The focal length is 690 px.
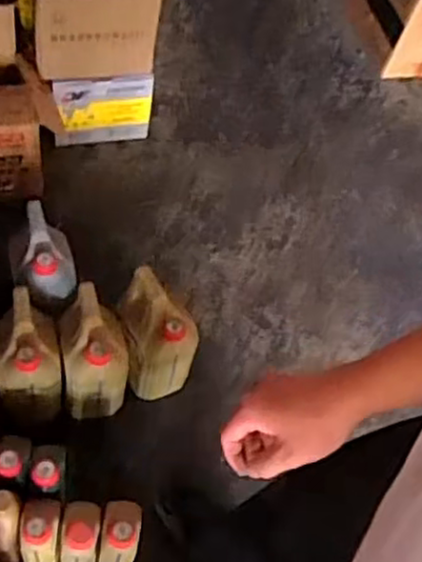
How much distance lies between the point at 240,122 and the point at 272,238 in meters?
0.416

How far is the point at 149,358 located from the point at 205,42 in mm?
1189

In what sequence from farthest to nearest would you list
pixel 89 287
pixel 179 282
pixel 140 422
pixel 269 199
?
pixel 269 199
pixel 179 282
pixel 140 422
pixel 89 287

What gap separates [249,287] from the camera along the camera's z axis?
1.713 metres

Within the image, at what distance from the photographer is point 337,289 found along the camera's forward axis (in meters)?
1.754

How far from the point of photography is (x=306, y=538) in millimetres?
1068

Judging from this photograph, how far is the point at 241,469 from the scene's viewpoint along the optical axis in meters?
0.612

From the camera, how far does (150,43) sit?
5.602 ft

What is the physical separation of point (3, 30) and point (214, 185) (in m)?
0.652

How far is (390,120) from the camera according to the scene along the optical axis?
6.926 ft

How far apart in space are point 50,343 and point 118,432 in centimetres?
30.3

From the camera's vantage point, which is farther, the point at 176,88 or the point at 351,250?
the point at 176,88

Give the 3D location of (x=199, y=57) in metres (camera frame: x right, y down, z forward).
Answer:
(-0.039, -0.675, 2.163)

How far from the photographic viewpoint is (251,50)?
221.2 cm

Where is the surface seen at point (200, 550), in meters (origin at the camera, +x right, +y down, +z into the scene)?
(-0.020, 0.525, 1.326)

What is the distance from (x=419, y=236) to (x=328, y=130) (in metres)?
0.412

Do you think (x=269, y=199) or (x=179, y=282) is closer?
(x=179, y=282)

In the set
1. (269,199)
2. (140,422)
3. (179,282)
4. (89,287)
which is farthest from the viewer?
(269,199)

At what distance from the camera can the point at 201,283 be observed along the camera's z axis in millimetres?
1689

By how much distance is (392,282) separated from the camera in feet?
5.869

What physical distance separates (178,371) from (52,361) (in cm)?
31.2

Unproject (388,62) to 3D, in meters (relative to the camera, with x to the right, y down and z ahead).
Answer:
(0.519, -0.644, 2.169)

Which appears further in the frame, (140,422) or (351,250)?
(351,250)
